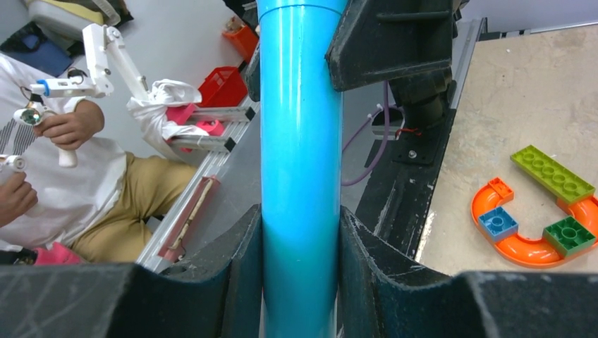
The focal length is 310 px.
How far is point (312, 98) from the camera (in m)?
0.11
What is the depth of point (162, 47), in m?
2.42
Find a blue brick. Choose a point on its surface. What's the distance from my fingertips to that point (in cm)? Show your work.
Where the fingertips would meet: at (300, 227), depth ≈ 14.8 cm
Blue brick: at (499, 224), depth ≈ 37.1 cm
Forward = object depth − fingertip depth = 37.1 − 14.8 = 22.3 cm
Right of the fingertips ≈ 24.0 cm
Down from the fingertips ≈ 3.7 cm
Distance = √(forward² + right² + down²) = √(22.3² + 24.0² + 3.7²) = 33.0 cm
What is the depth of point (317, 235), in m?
0.12
